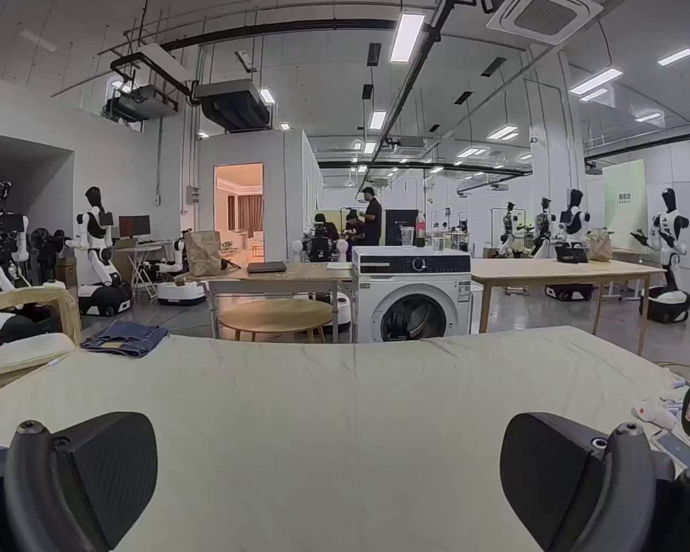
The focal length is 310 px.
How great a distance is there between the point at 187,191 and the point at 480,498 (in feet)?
21.66

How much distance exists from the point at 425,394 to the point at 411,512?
0.37 metres

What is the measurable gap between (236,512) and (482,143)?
9.50 metres

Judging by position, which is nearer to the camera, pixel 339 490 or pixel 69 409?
pixel 339 490

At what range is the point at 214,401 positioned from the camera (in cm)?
65.4

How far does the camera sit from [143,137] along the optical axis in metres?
4.94

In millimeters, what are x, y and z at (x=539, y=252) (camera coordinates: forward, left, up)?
(4856, -3504, 394)

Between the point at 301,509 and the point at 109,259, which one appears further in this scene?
the point at 109,259

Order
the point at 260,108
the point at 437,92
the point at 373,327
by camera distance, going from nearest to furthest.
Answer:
the point at 373,327, the point at 260,108, the point at 437,92

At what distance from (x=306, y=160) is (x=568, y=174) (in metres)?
6.00

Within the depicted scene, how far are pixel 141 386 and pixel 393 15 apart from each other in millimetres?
5808

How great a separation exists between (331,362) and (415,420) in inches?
14.67

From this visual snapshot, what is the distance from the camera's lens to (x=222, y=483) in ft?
1.32

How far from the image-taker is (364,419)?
0.62 m

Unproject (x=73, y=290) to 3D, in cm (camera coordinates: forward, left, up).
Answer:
(227.9, 271.2, -17.2)

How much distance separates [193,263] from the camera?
1512mm

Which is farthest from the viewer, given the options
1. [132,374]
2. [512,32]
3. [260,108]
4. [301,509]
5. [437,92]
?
[437,92]

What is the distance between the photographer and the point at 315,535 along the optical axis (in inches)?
12.65

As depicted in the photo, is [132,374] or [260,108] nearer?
[132,374]

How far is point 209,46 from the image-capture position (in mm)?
4850

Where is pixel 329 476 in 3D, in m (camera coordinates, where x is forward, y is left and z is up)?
(0.445, 0.021, -0.336)

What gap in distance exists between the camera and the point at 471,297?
151.4 centimetres

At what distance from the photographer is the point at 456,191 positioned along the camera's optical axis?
25.516ft
